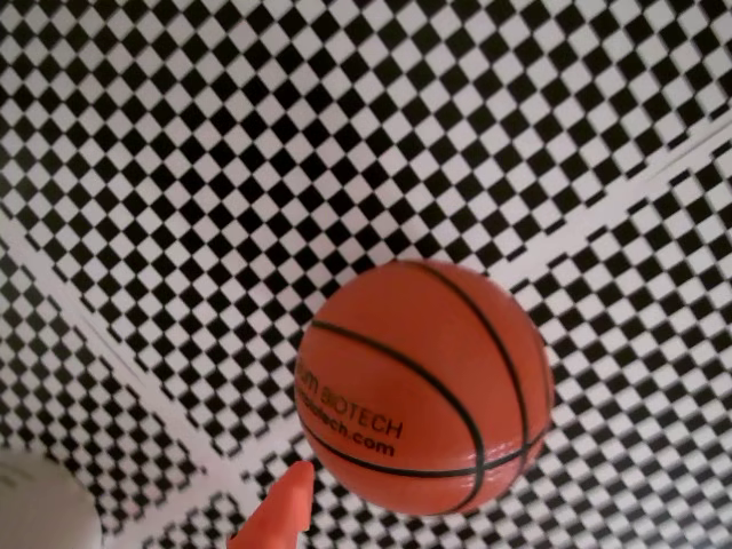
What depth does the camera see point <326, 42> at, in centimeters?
11.5cm.
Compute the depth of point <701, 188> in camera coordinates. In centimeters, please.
The camera is 12.3cm from point <701, 188>.
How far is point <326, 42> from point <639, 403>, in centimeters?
Around 15.9cm.
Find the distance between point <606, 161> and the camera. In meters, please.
Somewhere near 0.122m.
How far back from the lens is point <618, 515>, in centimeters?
It's 15.5cm away.
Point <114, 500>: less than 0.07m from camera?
no
